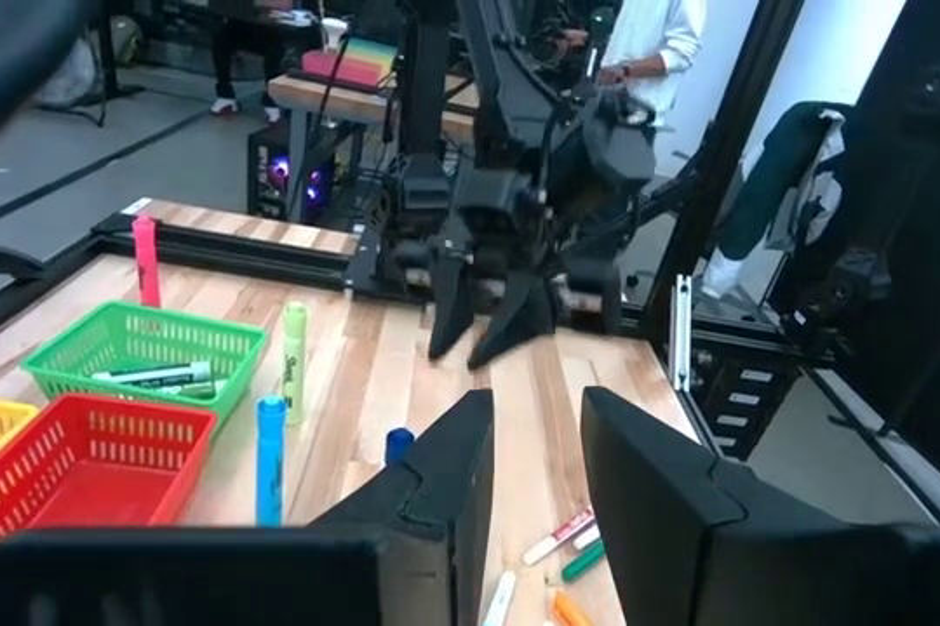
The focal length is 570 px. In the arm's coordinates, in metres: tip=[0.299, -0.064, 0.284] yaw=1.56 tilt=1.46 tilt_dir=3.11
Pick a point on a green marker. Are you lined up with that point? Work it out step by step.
Green marker: at (296, 315)
Spot straight below the gripper: below the image
Gap right in the image ~ -0.144 m
Gap up in the image ~ 0.321 m
Image right, in the arm's axes = (cos(yaw), sin(yaw)) = (cos(1.56), sin(1.56)) = (0.011, 1.000)
Image up, in the arm's axes = (-sin(yaw), cos(yaw)) = (-1.000, 0.011)
Move = gap right * image right + gap up * image up = -0.144 * (0.011, 1.000) + 0.321 * (-1.000, 0.011) = (-0.323, -0.140) m
New position = tip + move = (0.299, -0.064) + (-0.323, -0.140) = (-0.024, -0.204) m
Length of the move = sqrt((-0.323)**2 + (-0.140)**2) = 0.352 m
Lined up (within 0.02 m)? 0.352 >= 0.02, so no
